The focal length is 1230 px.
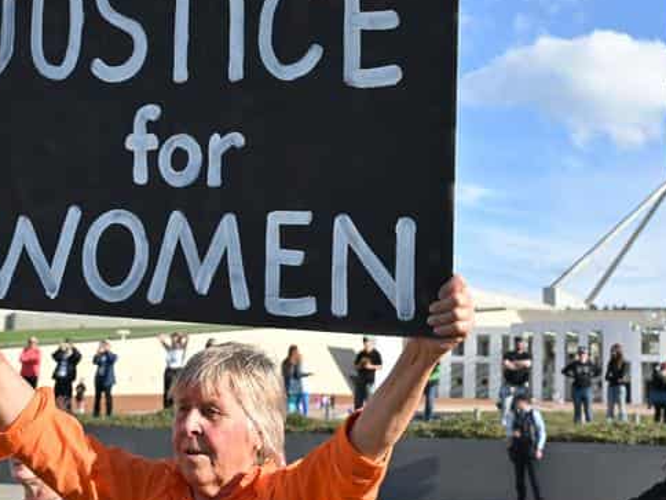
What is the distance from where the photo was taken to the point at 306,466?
287 cm

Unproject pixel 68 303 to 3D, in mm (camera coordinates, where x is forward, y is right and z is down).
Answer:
(3102, -660, 132)

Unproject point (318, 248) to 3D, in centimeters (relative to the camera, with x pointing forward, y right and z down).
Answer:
(298, -3, 0)

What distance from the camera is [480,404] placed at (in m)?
36.0

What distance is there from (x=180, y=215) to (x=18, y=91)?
1.95ft

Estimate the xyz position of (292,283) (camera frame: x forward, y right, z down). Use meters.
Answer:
(3.01, -0.10, 0.08)

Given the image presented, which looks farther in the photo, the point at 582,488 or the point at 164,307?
the point at 582,488

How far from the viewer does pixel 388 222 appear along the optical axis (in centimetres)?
291

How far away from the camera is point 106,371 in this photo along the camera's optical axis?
25.6 meters

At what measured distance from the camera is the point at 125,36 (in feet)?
10.6

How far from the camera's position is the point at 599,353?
1262 inches

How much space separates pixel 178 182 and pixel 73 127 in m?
0.34

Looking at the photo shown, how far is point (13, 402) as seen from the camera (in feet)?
9.94

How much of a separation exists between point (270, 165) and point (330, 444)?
28.0 inches

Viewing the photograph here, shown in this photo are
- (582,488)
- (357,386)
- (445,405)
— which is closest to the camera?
(582,488)

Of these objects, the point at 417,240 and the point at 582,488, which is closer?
the point at 417,240

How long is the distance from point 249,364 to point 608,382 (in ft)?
73.3

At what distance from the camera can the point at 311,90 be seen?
3019mm

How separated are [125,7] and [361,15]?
68cm

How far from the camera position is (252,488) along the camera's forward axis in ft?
9.74

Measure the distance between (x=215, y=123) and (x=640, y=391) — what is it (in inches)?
1210

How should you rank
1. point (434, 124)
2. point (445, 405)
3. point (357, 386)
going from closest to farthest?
1. point (434, 124)
2. point (357, 386)
3. point (445, 405)
